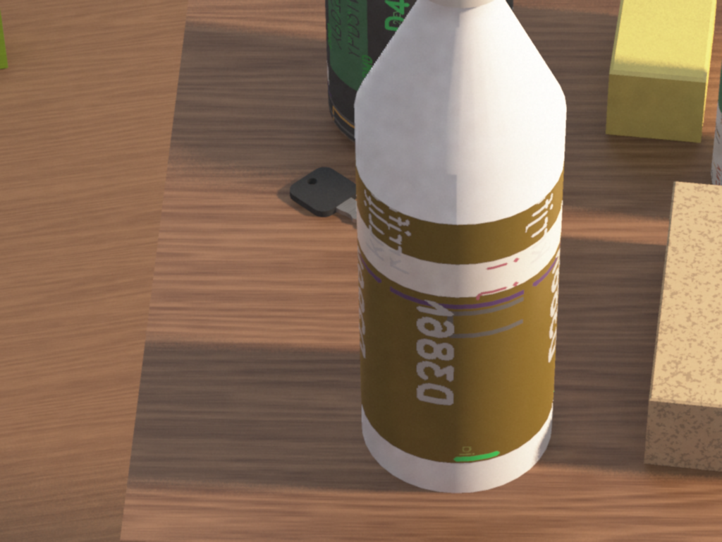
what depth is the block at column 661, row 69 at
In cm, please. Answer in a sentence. The photo places the block at column 661, row 69 at a depth of 104.7cm.
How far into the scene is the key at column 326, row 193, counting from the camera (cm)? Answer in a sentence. In this image, the depth of the key at column 326, row 193 is roughly 104.1cm.
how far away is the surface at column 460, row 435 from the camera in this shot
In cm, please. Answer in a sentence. Along the camera's viewing axis, the surface at column 460, row 435 is 90.7cm out.
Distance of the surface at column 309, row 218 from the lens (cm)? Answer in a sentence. Along the camera's viewing axis, the surface at column 309, row 218 is 103.5cm out.
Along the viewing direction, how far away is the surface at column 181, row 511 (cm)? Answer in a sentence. The distance between the lens and the surface at column 181, row 511 is 92.2cm.
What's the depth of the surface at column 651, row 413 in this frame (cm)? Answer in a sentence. The z-distance from the camera to the surface at column 651, row 413 is 91.7cm.
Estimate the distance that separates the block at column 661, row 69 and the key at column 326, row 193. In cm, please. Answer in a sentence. The 3D distance between the block at column 661, row 69 and the key at column 326, row 193 comes to 14.1cm.
